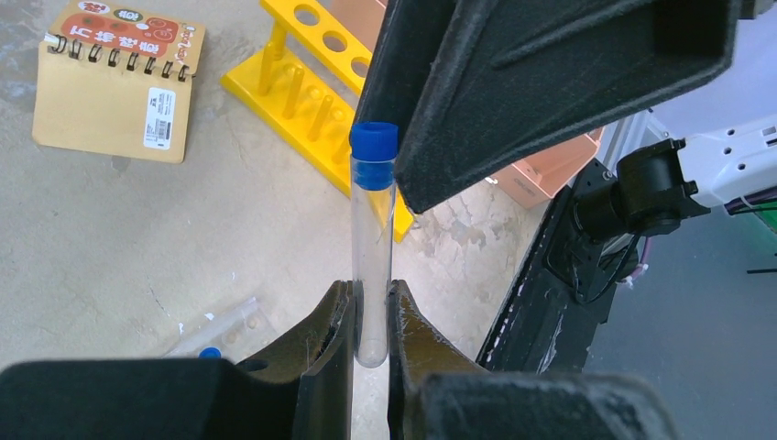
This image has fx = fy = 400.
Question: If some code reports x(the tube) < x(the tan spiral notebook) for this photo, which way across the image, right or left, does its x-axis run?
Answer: Left

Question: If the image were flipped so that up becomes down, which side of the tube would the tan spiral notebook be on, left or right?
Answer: Left

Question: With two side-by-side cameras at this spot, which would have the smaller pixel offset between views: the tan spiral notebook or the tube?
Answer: The tan spiral notebook

